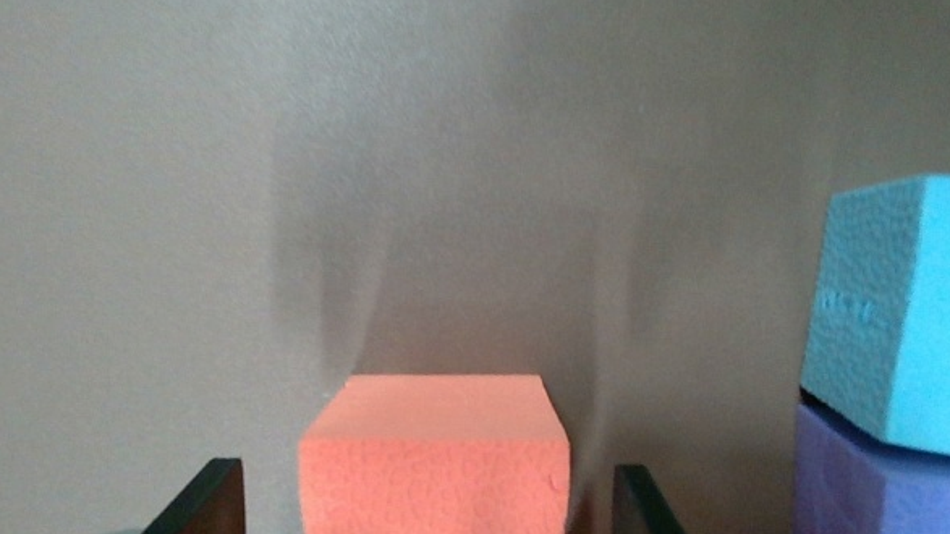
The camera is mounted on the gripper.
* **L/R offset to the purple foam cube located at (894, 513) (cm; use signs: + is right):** +10.1
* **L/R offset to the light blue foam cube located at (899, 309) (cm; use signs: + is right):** +10.5
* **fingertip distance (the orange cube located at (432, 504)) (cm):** 3.4
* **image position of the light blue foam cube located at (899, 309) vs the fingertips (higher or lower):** higher
